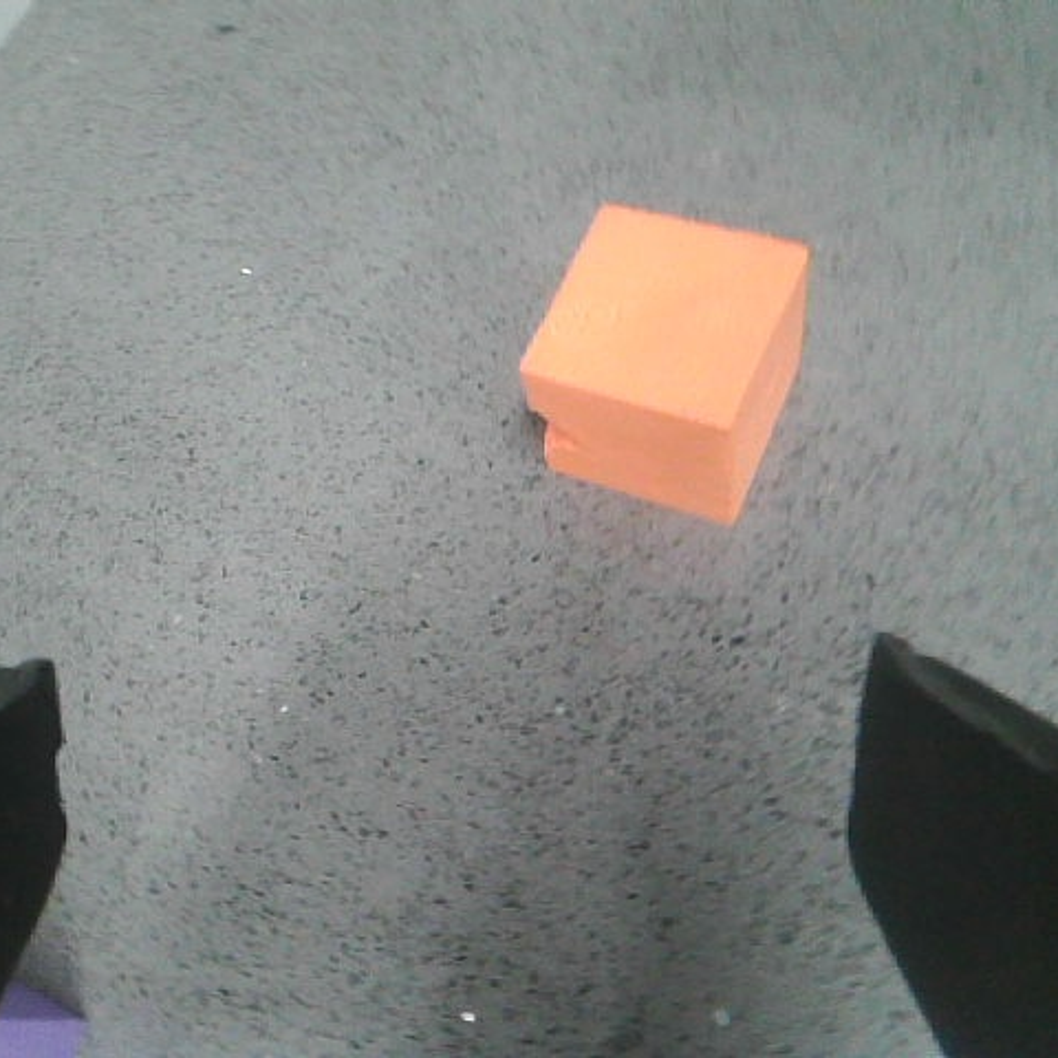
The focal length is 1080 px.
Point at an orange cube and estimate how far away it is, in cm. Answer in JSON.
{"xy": [657, 369], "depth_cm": 27.7}
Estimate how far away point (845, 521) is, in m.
0.311
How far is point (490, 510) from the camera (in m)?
0.340
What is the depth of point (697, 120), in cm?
39.2
